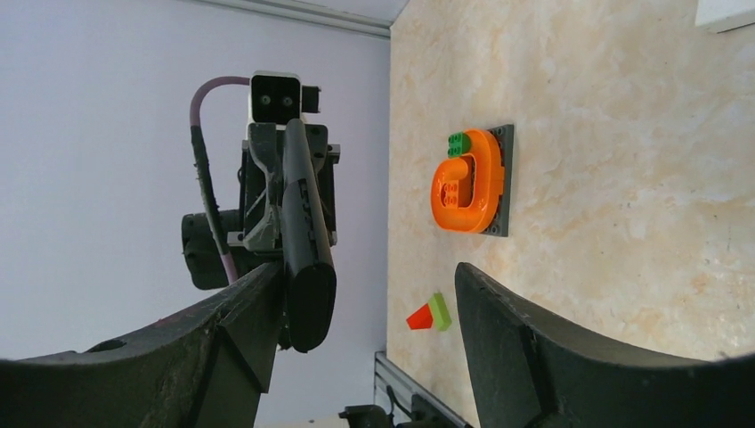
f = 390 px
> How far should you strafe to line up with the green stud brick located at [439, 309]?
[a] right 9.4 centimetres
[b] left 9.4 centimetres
a
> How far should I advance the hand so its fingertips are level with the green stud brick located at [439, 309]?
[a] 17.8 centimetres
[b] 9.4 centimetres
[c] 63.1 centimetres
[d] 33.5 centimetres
a
